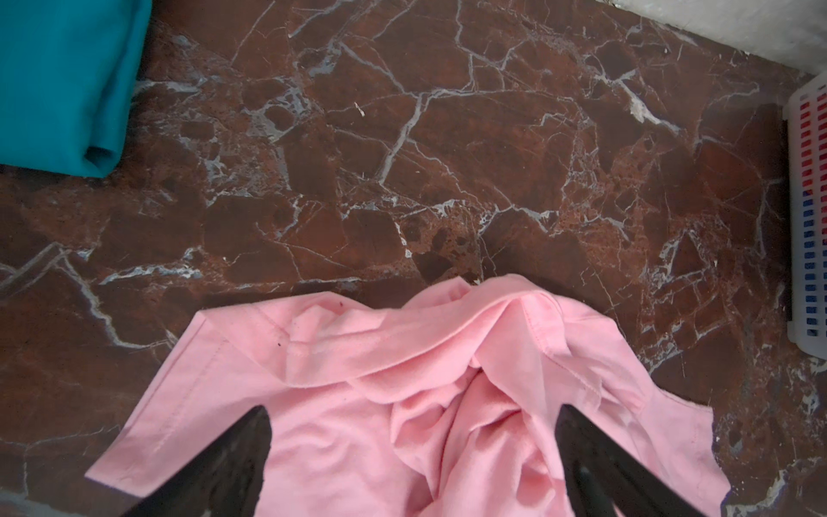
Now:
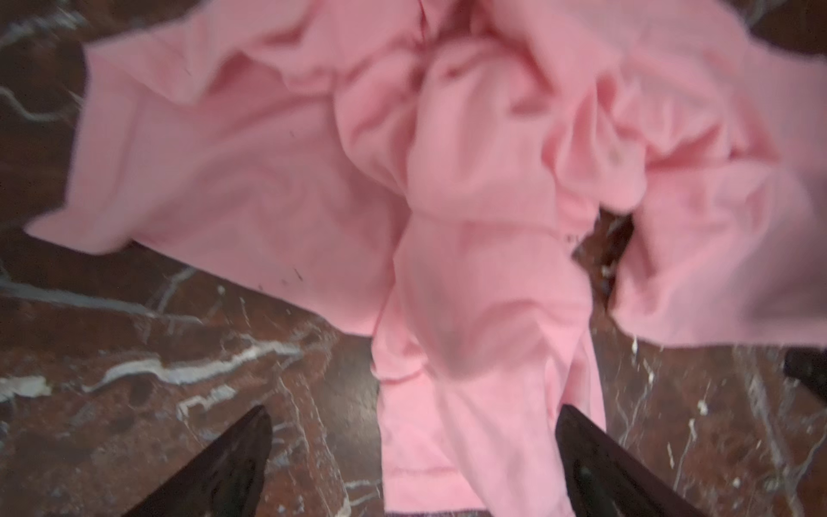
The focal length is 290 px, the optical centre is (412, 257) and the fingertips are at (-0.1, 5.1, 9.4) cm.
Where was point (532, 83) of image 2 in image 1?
[535, 469]
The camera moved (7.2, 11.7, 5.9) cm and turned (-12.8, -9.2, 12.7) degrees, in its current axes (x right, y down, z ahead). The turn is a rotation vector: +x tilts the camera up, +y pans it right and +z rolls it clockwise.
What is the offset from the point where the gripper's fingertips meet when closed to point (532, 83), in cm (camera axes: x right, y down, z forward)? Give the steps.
In image 1: (535, 469)
Lens distortion: small, but non-square pixels can throw off triangulation
Estimated depth: about 11.4 cm
Right of the camera: about 4.8 cm
Down from the camera: about -6.4 cm
Offset = (right, down, depth) - fingertips = (4.8, -6.4, 11.4) - (-0.1, 5.1, 9.4) = (4.9, -11.5, 2.0) cm
Between the fingers? no
